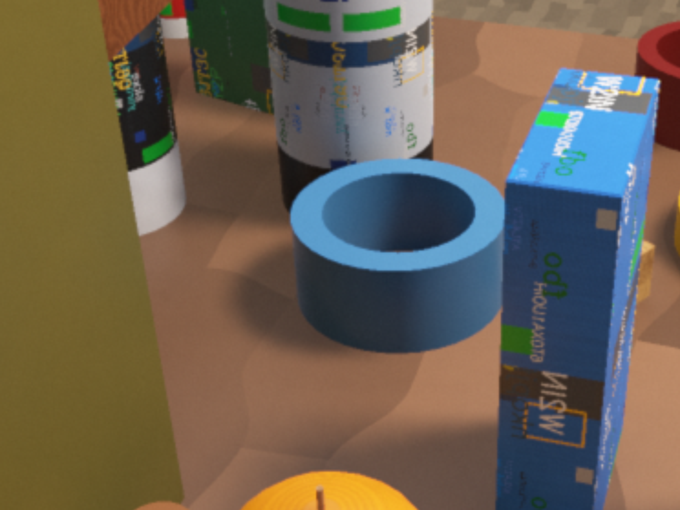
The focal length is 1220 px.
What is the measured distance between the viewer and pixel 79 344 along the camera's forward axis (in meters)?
0.407

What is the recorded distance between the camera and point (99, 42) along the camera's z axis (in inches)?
15.75

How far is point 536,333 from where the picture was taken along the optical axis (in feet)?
1.346

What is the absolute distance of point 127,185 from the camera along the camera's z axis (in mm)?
430

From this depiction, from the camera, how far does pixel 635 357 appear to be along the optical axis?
57.4cm

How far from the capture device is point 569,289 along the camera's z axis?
0.396 meters

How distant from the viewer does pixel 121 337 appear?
17.25 inches

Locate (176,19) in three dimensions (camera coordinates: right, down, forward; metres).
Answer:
(-0.117, -0.170, 0.908)

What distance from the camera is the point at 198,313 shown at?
0.624 meters

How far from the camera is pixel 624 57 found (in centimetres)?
85.9
